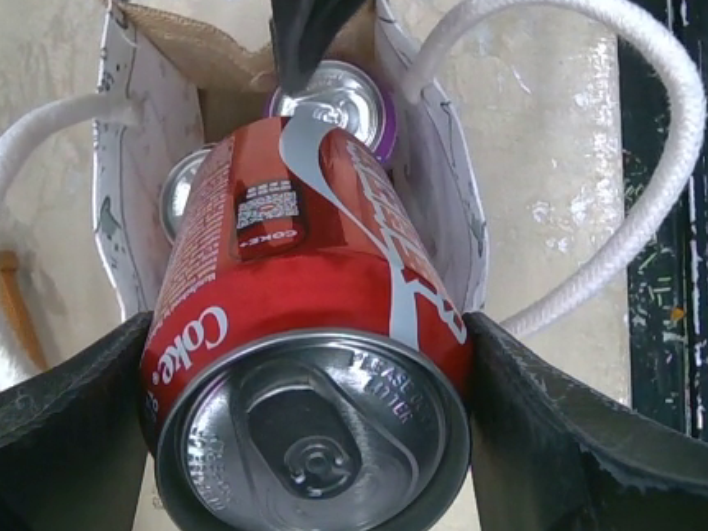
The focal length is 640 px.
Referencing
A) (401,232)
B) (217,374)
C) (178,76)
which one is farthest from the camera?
(178,76)

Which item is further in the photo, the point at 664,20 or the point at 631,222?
the point at 664,20

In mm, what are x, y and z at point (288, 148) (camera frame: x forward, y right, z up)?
(157, -16, 29)

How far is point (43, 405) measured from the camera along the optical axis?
0.091 meters

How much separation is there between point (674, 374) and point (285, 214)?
364 millimetres

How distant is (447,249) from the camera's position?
30.3 cm

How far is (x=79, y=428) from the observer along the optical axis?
94 millimetres

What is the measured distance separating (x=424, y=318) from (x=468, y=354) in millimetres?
17

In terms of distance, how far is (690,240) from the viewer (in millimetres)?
399

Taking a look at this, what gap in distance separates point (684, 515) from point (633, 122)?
397 mm

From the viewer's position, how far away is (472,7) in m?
0.211

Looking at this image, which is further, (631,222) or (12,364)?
(631,222)

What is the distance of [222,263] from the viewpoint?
0.115m

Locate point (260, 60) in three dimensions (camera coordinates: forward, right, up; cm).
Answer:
(27.9, -4.2, 9.1)

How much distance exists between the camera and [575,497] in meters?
0.073

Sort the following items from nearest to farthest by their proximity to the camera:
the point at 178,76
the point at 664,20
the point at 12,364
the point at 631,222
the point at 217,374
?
the point at 217,374, the point at 12,364, the point at 631,222, the point at 178,76, the point at 664,20

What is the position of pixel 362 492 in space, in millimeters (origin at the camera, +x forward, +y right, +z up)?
(115, 1, -40)

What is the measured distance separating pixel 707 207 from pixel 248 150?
0.339 m

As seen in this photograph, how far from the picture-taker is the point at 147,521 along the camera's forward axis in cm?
42.4

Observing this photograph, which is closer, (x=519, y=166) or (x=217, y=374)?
(x=217, y=374)

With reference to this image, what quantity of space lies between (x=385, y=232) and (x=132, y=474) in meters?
0.065

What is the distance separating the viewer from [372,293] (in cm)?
10.9

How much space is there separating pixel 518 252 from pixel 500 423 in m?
0.312
